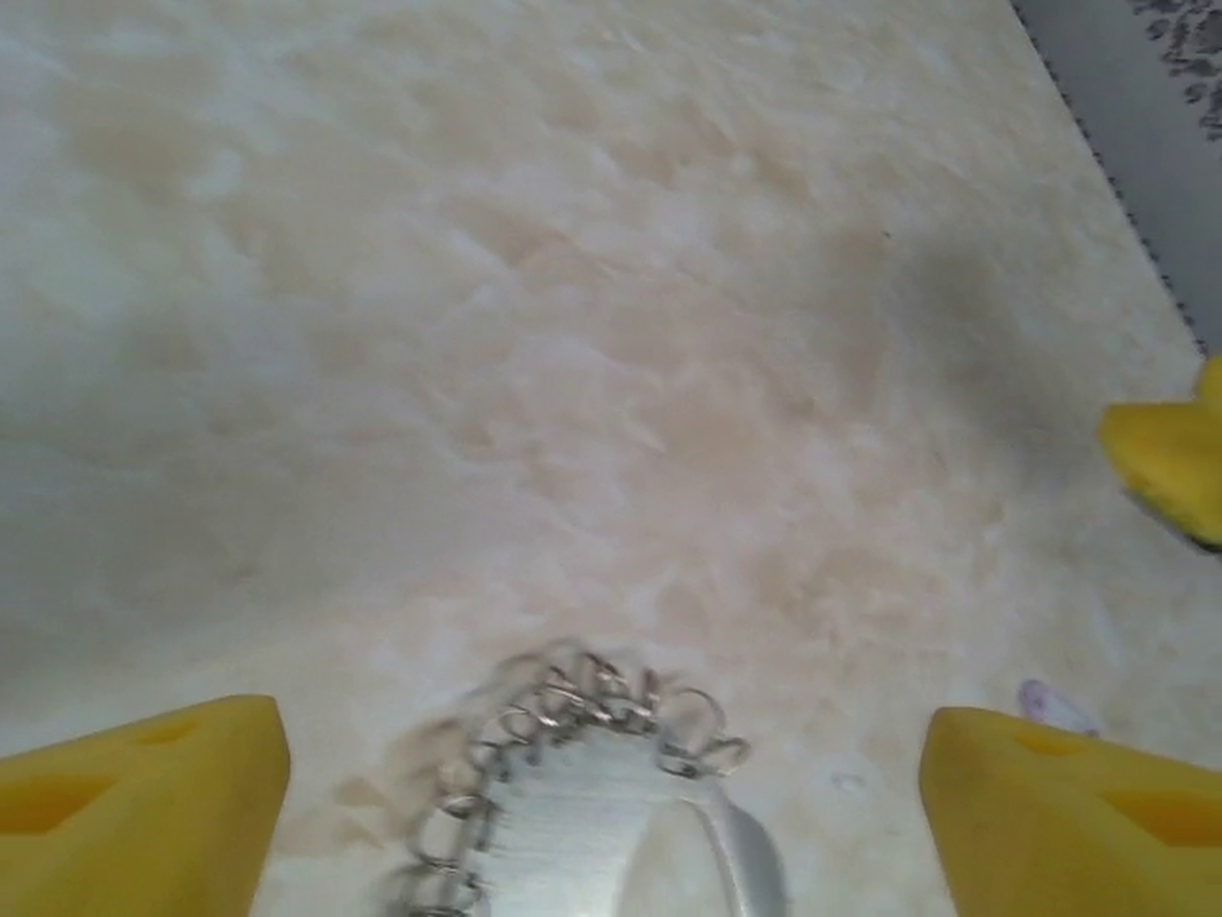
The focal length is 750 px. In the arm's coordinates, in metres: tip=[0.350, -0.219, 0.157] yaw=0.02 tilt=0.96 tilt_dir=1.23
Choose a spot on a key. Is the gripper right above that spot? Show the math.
Key: pixel (1054, 703)
Spot straight below the gripper: (369, 767)
Gap right in the picture: about 0.302 m
Gap up in the picture: about 0.033 m
Picture right, in the arm's axes = (cos(yaw), sin(yaw)) = (cos(0.02), sin(0.02)) = (1.000, 0.020)
Picture up, in the arm's axes = (-sin(yaw), cos(yaw)) = (-0.020, 1.000)
Move = gap right * picture right + gap up * picture up = 0.302 * (1.000, 0.020) + 0.033 * (-0.020, 1.000) = (0.301, 0.039) m
Target = tip + move = (0.350, -0.219) + (0.301, 0.039) = (0.651, -0.180) m
Distance to move = sqrt(0.301^2 + 0.039^2) = 0.304 m
Lined up (within 0.02 m)? 0.304 >= 0.02, so no
